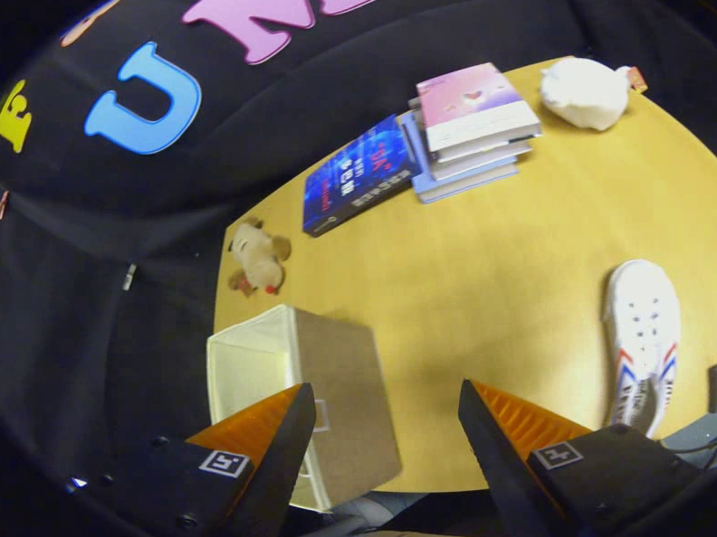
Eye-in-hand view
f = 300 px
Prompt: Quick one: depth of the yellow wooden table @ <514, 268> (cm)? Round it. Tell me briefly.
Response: Around 33 cm.

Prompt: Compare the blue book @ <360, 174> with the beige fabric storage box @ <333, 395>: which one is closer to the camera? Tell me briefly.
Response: the beige fabric storage box

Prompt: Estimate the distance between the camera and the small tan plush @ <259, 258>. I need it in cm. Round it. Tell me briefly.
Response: 60 cm.

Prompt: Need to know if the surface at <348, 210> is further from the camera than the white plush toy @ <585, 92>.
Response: yes

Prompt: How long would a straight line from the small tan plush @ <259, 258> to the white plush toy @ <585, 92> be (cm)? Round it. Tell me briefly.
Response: roughly 68 cm

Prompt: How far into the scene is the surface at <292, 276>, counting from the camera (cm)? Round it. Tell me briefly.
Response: I'd estimate 60 cm.

